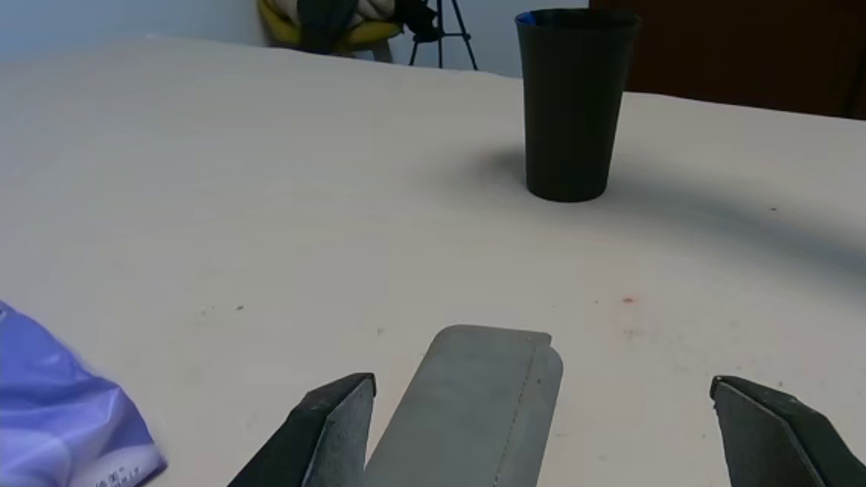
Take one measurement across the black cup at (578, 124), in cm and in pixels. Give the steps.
True size ≈ 13.3 cm
Endpoints: (578, 9), (578, 200)
Apparent size = 200 − 9 = 191 px
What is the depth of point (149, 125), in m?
0.587
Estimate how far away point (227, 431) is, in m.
0.250
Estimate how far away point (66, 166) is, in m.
0.499
